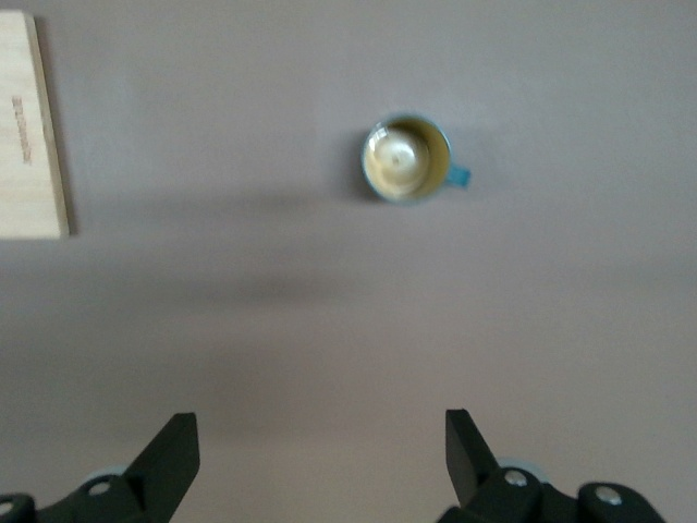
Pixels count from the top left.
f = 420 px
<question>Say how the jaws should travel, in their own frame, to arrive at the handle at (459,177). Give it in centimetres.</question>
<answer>13.1 centimetres right, 11.8 centimetres up and 30.8 centimetres forward</answer>
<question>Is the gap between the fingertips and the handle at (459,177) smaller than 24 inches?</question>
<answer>Yes</answer>
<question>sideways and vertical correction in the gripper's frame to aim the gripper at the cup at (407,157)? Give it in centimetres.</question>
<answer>7.7 centimetres right and 14.1 centimetres up</answer>
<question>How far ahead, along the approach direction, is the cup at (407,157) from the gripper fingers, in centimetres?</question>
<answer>32.4 centimetres</answer>
